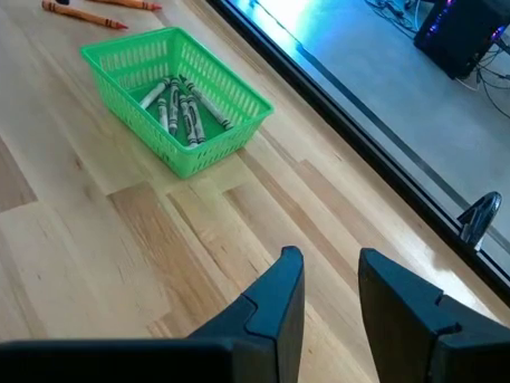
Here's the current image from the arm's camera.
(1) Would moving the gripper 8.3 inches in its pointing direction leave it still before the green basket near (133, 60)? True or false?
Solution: True.
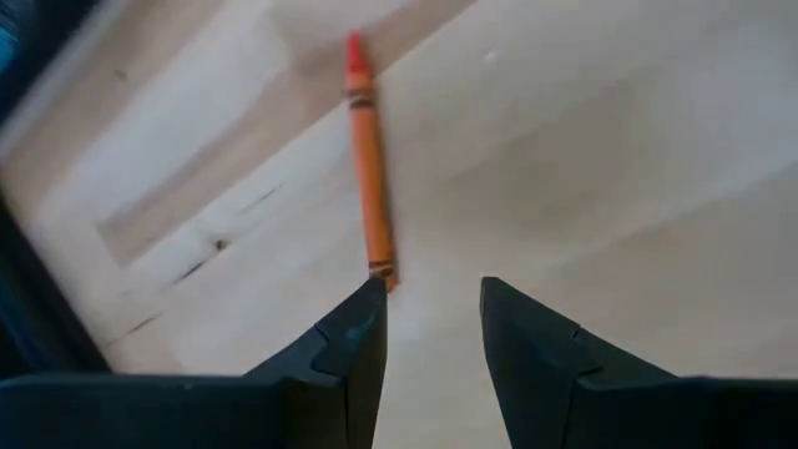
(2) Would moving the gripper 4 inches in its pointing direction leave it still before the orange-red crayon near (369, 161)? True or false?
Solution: False.
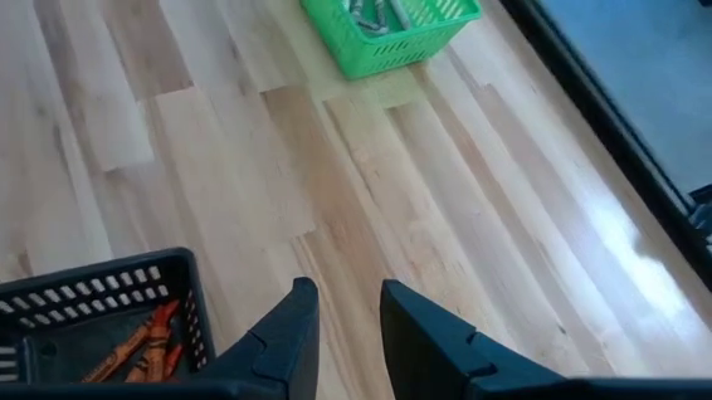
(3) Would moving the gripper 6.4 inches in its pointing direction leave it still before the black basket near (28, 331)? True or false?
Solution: False.
